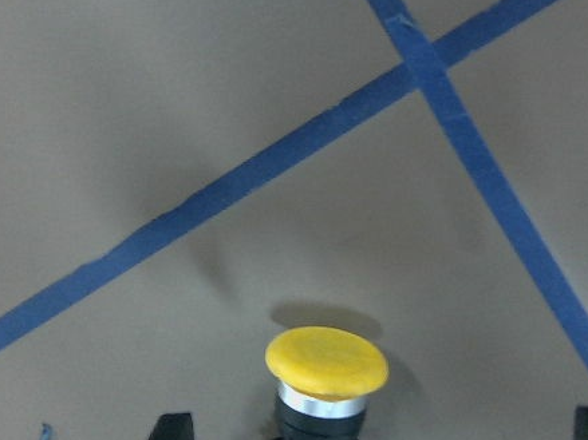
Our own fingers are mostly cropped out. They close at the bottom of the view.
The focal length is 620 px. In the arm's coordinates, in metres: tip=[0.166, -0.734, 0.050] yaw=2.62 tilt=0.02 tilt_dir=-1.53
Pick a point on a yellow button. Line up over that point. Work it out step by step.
Yellow button: at (324, 363)
Where the gripper would land: (373, 382)
Gap right in the picture ≈ -0.014 m
Gap up in the picture ≈ 0.006 m
Picture right, in the arm's axes = (cos(yaw), sin(yaw)) = (cos(2.62), sin(2.62)) = (-0.867, 0.498)
Picture up, in the arm's axes = (-sin(yaw), cos(yaw)) = (-0.498, -0.867)
Move = gap right × picture right + gap up × picture up = -0.014 × (-0.867, 0.498) + 0.006 × (-0.498, -0.867) = (0.009, -0.012) m
Goal = tip + move = (0.166, -0.734) + (0.009, -0.012) = (0.175, -0.746) m
Distance to move = √(0.009² + (-0.012)²) = 0.015 m
Lined up before moving (within 0.02 m)? 0.015 < 0.02, so yes
